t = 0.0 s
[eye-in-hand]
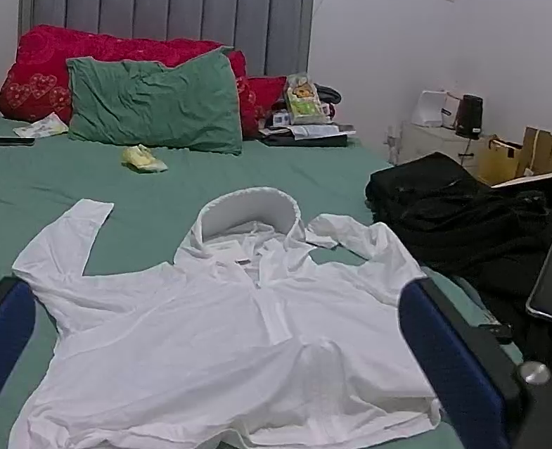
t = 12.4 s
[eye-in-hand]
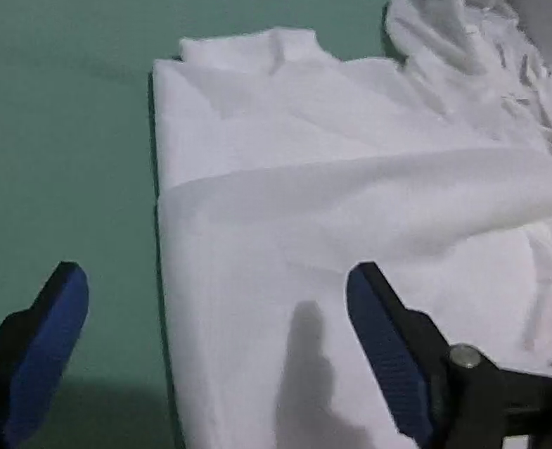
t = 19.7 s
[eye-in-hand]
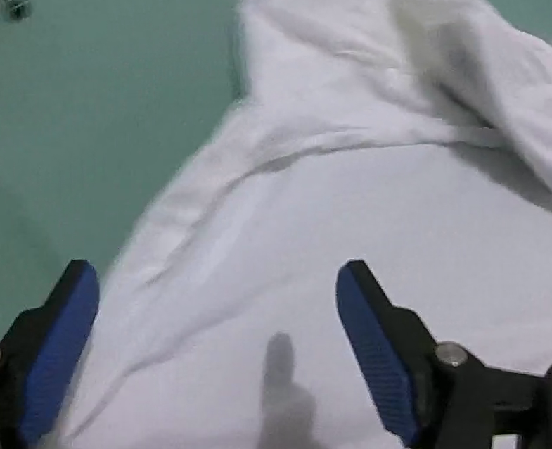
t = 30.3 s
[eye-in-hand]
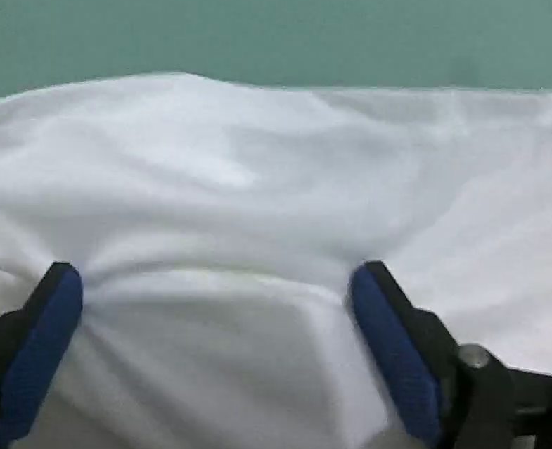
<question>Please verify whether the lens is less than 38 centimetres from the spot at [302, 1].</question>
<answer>yes</answer>
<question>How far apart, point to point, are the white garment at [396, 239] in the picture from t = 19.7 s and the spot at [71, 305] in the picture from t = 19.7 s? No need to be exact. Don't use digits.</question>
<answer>sixteen centimetres</answer>
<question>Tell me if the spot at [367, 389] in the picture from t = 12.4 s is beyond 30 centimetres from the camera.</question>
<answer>no</answer>
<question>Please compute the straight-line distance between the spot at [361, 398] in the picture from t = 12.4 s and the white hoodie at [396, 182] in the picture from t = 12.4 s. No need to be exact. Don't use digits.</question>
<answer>nine centimetres</answer>
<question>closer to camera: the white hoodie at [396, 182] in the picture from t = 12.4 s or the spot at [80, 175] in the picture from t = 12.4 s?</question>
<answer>the spot at [80, 175] in the picture from t = 12.4 s</answer>
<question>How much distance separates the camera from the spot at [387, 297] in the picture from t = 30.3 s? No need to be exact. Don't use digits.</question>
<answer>eleven centimetres</answer>
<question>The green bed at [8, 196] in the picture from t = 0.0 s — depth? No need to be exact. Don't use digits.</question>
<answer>eighty-nine centimetres</answer>
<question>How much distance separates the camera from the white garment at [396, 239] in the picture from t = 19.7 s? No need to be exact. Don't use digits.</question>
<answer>twenty-one centimetres</answer>
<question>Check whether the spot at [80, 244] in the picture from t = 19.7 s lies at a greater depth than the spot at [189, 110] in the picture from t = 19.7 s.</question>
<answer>no</answer>
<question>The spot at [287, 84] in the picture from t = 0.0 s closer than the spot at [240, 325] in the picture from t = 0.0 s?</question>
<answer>no</answer>
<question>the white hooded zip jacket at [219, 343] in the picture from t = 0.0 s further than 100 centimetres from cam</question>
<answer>no</answer>
